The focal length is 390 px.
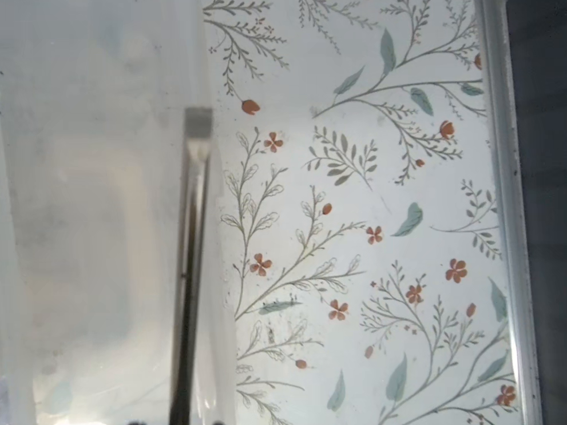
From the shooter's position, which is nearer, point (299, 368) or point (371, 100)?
point (299, 368)

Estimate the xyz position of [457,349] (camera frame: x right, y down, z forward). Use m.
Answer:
(0.118, 0.094, 0.318)

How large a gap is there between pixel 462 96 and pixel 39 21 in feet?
0.952

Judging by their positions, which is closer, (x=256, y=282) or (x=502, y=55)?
(x=256, y=282)

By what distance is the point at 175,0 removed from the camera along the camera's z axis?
23.8 cm

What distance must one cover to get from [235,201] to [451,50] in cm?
18.8

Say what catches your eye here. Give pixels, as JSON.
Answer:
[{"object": "clear-handled flat screwdriver", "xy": [190, 262]}]

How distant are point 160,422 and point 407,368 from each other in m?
0.176

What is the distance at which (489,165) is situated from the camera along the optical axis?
13.02 inches

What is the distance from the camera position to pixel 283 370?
0.264 m

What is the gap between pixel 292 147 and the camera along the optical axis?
269 mm

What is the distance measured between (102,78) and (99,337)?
0.150m

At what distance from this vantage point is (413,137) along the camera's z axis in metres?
0.306

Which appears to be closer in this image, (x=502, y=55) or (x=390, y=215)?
(x=390, y=215)

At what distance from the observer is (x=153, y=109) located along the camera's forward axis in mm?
231

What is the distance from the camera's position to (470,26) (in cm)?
32.5

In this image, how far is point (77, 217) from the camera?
21.0 centimetres

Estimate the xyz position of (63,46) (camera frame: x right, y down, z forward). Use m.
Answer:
(-0.131, -0.095, 0.209)
